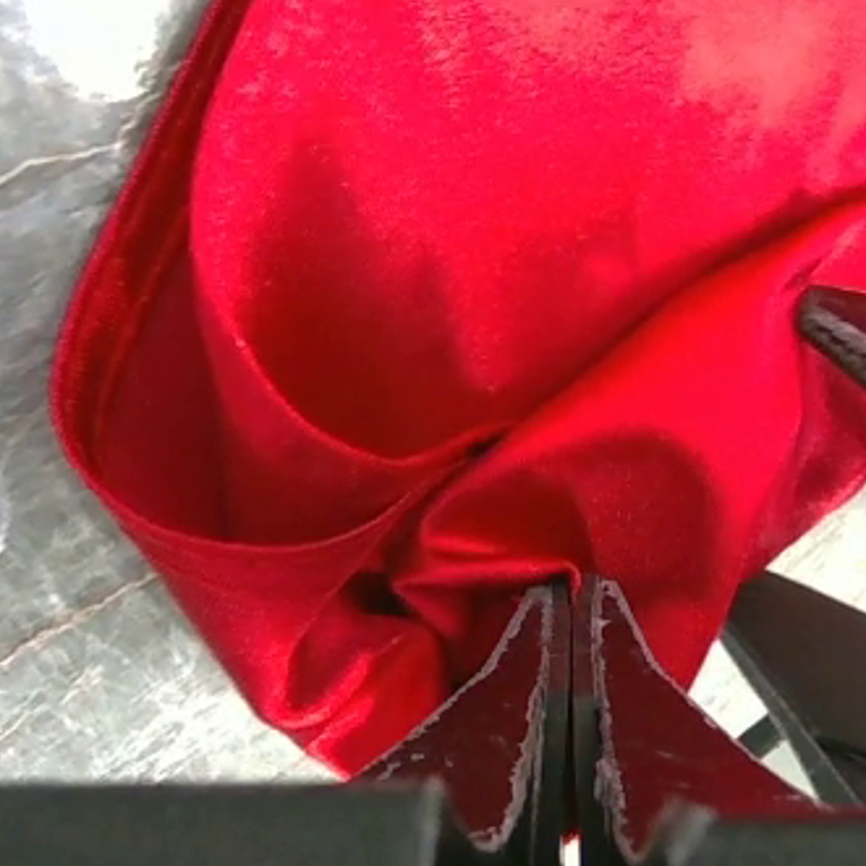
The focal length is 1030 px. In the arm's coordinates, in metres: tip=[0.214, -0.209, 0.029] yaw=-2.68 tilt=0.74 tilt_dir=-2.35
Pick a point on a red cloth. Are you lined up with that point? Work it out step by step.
Red cloth: at (527, 121)
Going straight down, the gripper lands at: (537, 570)
Offset right in the picture ~ 0.013 m
Offset up in the picture ~ 0.062 m
Picture right, in the arm's axes = (cos(yaw), sin(yaw)) = (cos(-2.68), sin(-2.68)) = (-0.895, -0.445)
Picture up, in the arm's axes = (-sin(yaw), cos(yaw)) = (0.445, -0.895)
Move = offset right * picture right + offset up * picture up = 0.013 * (-0.895, -0.445) + 0.062 * (0.445, -0.895) = (0.016, -0.061) m
Target = tip + move = (0.214, -0.209) + (0.016, -0.061) = (0.230, -0.270) m
Length of the move = sqrt(0.016**2 + (-0.061)**2) = 0.063 m
Lined up (within 0.02 m)? 0.063 >= 0.02, so no
